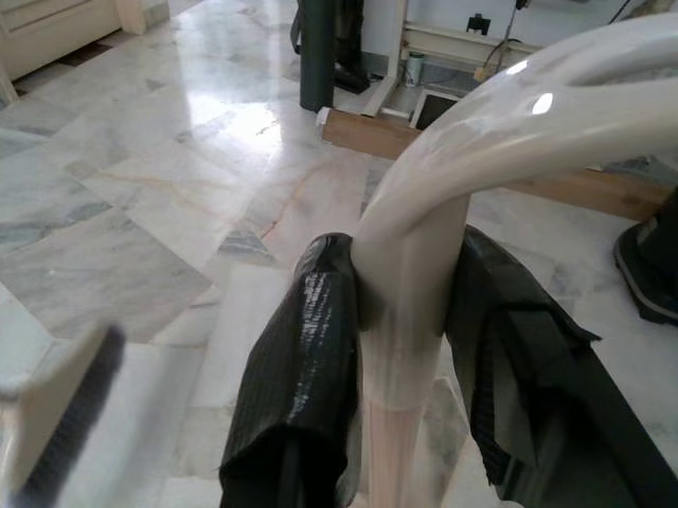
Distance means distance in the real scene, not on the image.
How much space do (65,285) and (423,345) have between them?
107.3cm

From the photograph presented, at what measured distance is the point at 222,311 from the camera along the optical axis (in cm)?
93.9

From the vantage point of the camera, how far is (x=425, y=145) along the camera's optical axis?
0.229 feet

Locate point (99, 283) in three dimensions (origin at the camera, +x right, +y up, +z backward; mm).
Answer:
(-544, -74, -965)

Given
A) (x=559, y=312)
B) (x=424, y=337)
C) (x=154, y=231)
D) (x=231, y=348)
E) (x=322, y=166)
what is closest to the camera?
(x=559, y=312)

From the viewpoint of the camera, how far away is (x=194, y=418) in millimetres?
784

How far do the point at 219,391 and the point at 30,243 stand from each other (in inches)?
24.65

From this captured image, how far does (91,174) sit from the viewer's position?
121.8 cm

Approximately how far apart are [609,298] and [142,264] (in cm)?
111.1

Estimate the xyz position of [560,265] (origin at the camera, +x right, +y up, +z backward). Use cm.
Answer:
(56.3, -3.7, -108.7)

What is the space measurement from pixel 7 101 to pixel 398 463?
179.1cm

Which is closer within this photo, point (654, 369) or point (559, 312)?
point (559, 312)

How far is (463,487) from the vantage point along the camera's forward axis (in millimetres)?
734

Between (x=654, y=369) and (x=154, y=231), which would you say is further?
(x=154, y=231)

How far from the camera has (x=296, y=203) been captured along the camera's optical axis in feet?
3.893

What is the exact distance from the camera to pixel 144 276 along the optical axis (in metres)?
0.987

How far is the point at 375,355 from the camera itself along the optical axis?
97mm

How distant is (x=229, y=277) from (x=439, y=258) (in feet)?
3.174

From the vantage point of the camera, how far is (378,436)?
11.5 centimetres

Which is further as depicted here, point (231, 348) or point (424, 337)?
point (231, 348)

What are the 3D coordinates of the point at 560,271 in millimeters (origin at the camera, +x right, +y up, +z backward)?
(555, -53, -1072)

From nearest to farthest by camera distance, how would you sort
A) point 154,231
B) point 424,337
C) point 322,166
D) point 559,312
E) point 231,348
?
point 559,312 → point 424,337 → point 231,348 → point 154,231 → point 322,166
